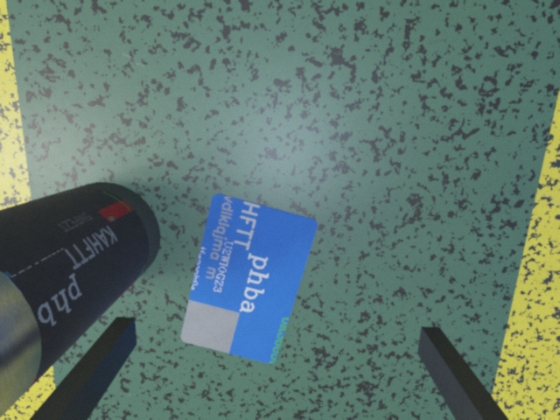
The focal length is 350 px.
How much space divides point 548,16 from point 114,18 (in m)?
0.189

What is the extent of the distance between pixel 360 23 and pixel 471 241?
11.7 cm

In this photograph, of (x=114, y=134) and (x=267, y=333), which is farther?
(x=267, y=333)

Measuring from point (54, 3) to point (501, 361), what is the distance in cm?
28.3

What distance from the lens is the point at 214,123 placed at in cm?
16.7

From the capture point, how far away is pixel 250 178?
172 mm

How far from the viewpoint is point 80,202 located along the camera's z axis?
0.456 feet

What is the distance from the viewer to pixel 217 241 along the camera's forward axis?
0.589 ft

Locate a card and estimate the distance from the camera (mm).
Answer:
(247,277), 184 mm

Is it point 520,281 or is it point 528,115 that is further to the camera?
point 520,281

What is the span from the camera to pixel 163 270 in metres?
0.185

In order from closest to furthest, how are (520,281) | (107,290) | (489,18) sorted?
(107,290), (489,18), (520,281)

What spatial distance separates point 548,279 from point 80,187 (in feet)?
0.762

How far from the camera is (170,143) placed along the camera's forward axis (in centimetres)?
16.9

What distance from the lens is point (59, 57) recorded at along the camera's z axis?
16.2cm

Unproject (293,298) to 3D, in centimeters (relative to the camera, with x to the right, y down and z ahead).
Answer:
(0.7, 4.7, 18.6)

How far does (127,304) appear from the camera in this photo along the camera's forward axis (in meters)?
0.191

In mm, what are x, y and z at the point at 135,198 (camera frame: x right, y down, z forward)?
(-70, -6, 171)
